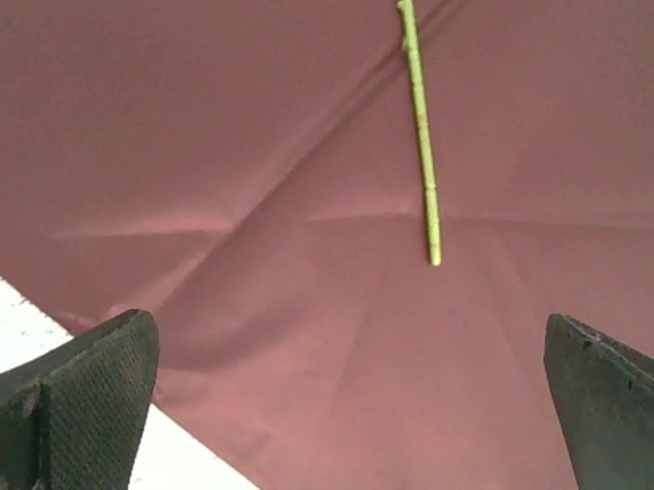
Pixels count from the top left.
How far does the camera sit from the spot at column 68, row 5? Round it. Answer: Approx. 26 cm.
Could you estimate how far the spot at column 132, row 239 is from the camera? Round it. Answer: Approx. 27 cm.
distance from camera to the spot at column 44, row 24? Round it. Answer: Approx. 26 cm.
Compute the depth of the spot at column 175, row 386 in camera coordinates. Round it. Answer: Approx. 28 cm.
What's the distance to the spot at column 265, row 253 from the camera position? Round it. Answer: Approx. 29 cm.
Which is closer to the camera if you compare the spot at column 491, row 178 and the spot at column 238, row 479? Answer: The spot at column 238, row 479.
